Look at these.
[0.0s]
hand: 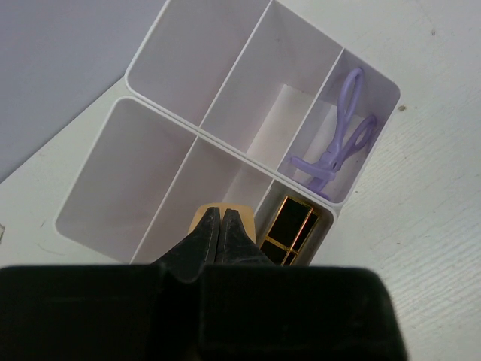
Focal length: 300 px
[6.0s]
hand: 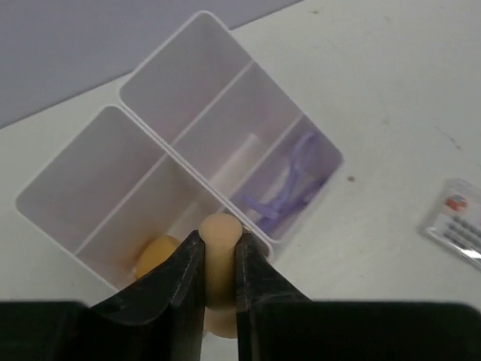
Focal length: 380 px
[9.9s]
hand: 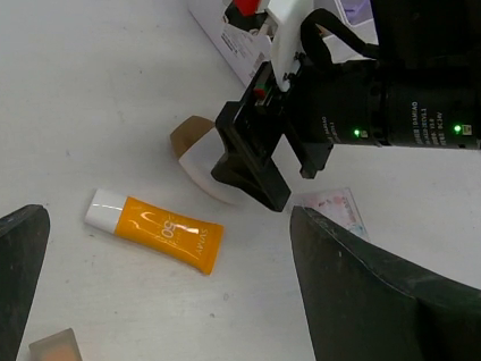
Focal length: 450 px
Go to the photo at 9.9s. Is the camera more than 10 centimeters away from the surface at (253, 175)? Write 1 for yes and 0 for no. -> 1
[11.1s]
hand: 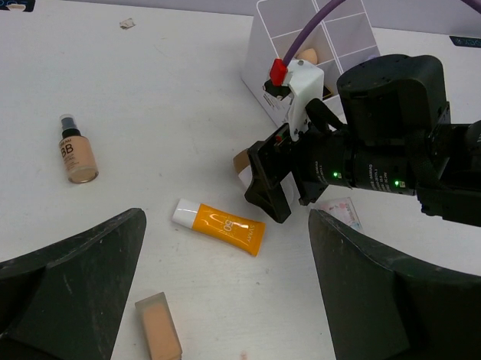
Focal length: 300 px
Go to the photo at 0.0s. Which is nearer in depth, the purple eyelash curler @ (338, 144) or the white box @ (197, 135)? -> The white box.
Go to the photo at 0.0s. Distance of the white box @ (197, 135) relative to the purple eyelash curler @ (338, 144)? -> About 10.4 centimeters.
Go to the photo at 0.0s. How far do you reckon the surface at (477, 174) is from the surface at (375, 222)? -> About 8.9 centimeters.
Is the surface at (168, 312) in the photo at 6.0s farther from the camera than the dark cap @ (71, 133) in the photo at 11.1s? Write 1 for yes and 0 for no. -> 0
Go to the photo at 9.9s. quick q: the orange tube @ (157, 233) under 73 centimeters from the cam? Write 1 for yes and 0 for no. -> 1
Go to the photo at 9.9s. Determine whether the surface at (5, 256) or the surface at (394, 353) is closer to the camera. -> The surface at (394, 353).
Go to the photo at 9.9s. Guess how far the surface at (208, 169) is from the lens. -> About 41.8 centimeters.
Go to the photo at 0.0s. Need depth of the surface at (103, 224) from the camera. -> About 20.4 centimeters.
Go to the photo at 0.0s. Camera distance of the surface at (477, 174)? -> About 24.1 centimeters.
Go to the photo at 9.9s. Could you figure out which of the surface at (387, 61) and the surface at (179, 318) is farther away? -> The surface at (179, 318).
